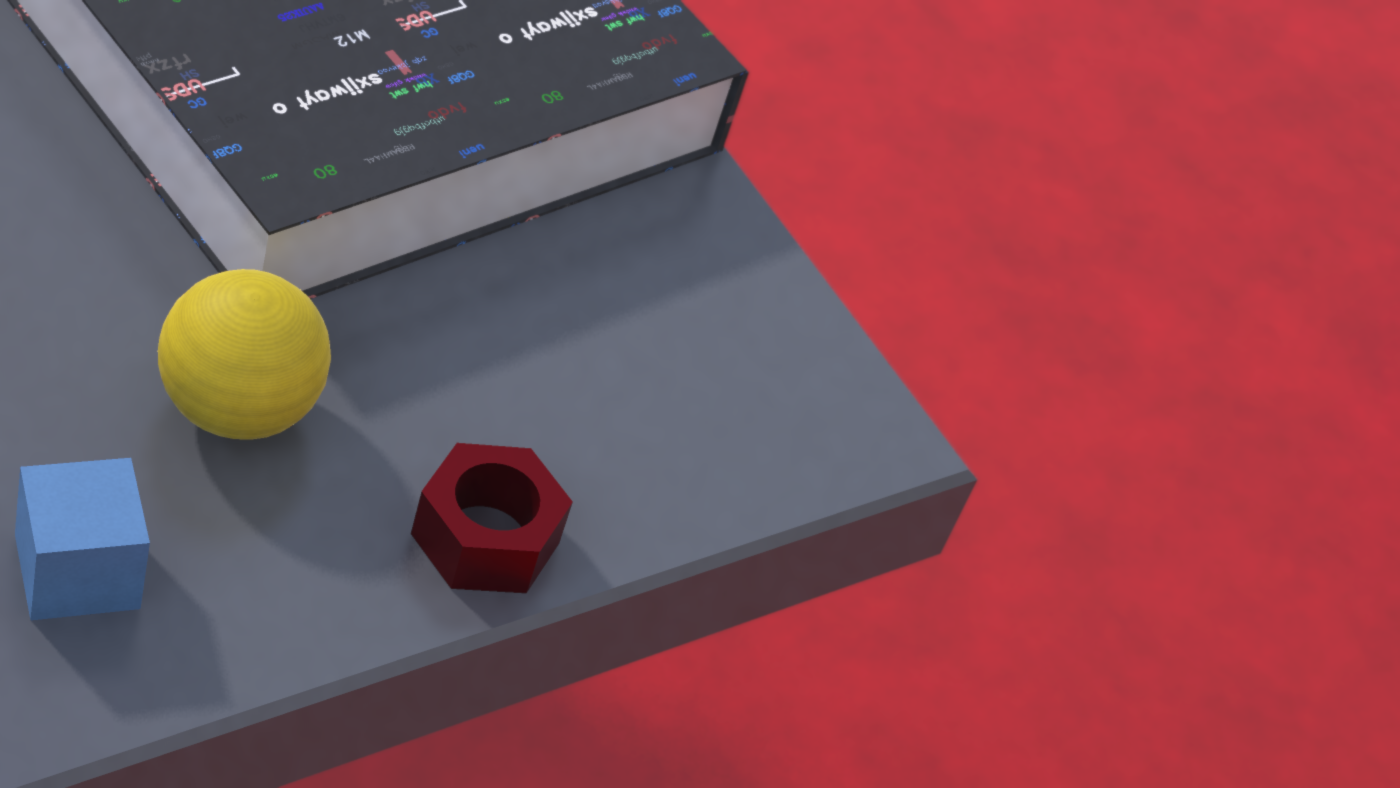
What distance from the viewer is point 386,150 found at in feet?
1.775

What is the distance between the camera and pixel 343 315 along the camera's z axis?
0.543 m

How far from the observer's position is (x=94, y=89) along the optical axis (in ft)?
1.850

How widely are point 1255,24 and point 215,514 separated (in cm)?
146.5

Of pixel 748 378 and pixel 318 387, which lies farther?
pixel 748 378

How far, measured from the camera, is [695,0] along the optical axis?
67.64 inches

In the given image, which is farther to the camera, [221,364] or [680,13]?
[680,13]

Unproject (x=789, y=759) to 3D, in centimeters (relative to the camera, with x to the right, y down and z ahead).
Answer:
(4.6, 18.6, 132.9)

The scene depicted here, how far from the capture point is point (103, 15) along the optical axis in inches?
21.55

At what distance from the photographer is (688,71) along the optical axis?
0.581m

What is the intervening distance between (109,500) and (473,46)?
0.484 ft

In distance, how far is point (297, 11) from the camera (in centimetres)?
56.3

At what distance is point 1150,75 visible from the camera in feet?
5.850

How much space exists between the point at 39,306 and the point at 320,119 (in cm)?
6.9

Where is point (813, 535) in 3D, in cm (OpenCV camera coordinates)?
(2.3, 2.9, 53.7)

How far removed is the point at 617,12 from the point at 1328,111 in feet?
4.273

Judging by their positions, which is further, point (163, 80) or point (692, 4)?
point (692, 4)

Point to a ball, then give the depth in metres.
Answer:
[244,354], 0.491 metres
